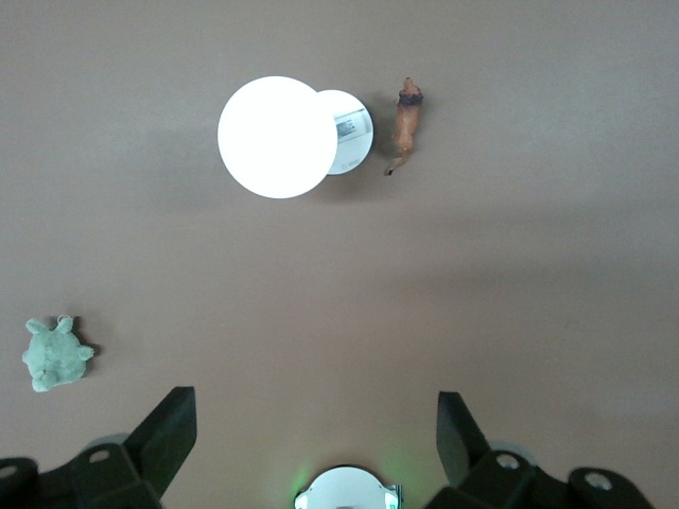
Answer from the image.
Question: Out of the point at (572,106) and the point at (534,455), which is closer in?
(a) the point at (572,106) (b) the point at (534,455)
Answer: (a) the point at (572,106)

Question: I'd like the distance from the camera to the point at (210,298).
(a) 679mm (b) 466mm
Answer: (a) 679mm

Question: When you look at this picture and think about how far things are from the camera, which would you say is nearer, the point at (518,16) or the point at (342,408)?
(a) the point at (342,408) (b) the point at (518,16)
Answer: (b) the point at (518,16)

